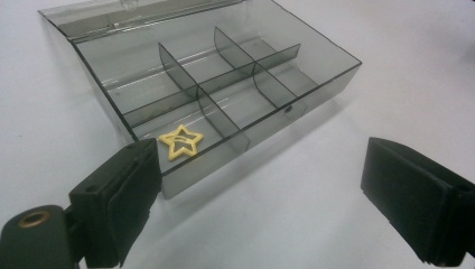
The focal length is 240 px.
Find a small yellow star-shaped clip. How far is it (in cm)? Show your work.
Location: (182, 140)
Edge pixels: (168, 149), (200, 133)
Apparent span = sqrt((200 - 168)**2 + (149 - 133)**2) = 36 px
Actual span ~ 2.6 cm
Distance from the camera = focal length * actual span / apparent span = 240 * 2.6 / 36 = 17.3 cm
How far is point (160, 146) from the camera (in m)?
0.174
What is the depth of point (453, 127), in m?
0.238
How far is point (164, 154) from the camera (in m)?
0.171
